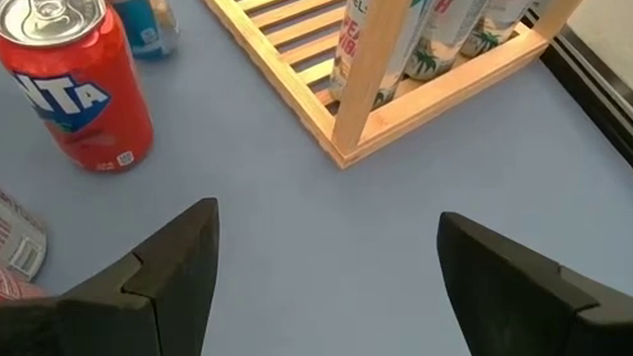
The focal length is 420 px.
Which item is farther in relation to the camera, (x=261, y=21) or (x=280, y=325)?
(x=261, y=21)

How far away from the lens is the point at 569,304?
0.239 ft

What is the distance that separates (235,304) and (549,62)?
373 mm

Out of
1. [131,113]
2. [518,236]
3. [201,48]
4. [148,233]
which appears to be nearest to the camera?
[131,113]

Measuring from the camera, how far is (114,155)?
27.7 centimetres

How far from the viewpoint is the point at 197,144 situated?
12.64 inches

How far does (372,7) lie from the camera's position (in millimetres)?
208

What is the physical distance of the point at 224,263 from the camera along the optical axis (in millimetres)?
278

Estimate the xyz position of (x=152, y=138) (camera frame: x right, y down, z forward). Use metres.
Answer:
(-0.123, -0.029, 0.307)

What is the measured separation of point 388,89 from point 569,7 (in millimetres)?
191

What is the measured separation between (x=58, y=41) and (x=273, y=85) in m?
0.18

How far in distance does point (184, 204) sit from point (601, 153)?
0.35 m

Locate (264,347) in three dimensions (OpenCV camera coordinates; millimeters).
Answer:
(-32, 103, 256)

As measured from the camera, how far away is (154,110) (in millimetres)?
331

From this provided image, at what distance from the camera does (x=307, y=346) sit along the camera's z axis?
260 mm

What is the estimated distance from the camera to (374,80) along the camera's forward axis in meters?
0.24

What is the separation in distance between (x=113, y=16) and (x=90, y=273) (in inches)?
6.29

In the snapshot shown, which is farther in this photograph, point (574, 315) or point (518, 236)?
point (518, 236)

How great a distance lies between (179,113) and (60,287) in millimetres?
152

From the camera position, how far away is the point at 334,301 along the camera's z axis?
27.5 centimetres

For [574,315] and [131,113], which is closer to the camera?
[574,315]

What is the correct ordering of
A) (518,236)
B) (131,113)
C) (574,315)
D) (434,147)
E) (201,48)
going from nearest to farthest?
1. (574,315)
2. (131,113)
3. (518,236)
4. (434,147)
5. (201,48)

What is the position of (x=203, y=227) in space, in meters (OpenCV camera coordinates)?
(-0.022, 0.010, 0.081)
